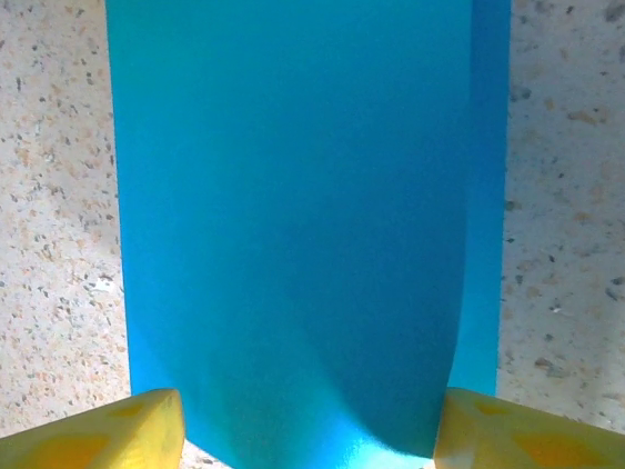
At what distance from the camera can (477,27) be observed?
3.29 inches

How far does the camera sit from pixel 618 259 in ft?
0.270

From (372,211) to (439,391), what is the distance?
0.040m

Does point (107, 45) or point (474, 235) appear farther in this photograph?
point (107, 45)

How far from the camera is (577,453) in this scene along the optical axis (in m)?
0.066

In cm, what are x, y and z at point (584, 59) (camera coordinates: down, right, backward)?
(-3.1, 4.8, -7.9)

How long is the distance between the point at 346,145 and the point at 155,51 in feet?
0.189

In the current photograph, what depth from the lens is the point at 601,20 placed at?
77 mm

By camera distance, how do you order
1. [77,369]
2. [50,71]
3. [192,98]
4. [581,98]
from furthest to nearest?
1. [77,369]
2. [50,71]
3. [192,98]
4. [581,98]

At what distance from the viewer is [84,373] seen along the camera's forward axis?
0.528ft

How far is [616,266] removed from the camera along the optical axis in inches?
3.25

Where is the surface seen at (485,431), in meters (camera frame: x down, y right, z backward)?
(0.032, 0.028, -0.069)

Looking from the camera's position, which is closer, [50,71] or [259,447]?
[259,447]

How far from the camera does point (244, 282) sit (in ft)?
0.354

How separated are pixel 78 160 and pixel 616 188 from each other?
0.478 feet

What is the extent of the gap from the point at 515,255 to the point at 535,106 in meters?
0.029

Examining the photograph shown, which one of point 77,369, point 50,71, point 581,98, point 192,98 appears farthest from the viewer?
point 77,369

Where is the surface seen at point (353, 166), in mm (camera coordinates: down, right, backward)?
(-15, 9, -94)

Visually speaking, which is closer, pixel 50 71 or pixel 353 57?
pixel 353 57

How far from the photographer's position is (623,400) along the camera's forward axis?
86mm

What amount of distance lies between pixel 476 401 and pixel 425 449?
2.3 centimetres

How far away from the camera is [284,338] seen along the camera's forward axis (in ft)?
0.343

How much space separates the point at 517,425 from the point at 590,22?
0.070 meters
